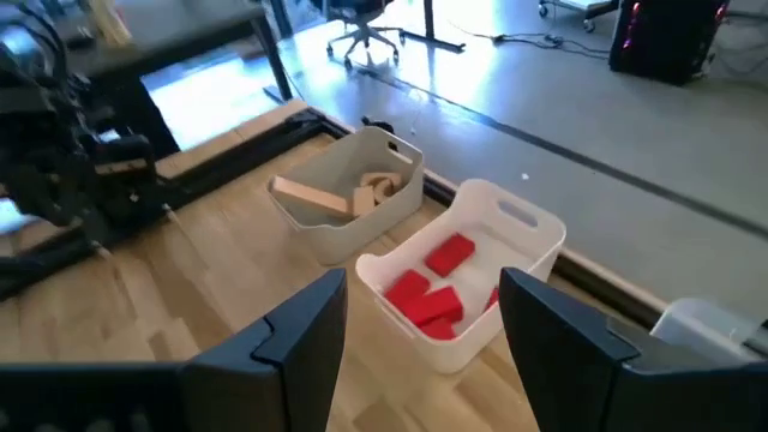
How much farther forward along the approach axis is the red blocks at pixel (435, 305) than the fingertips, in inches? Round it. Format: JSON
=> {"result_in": 10}
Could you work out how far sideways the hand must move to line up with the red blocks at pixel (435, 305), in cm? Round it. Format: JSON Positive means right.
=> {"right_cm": 4}
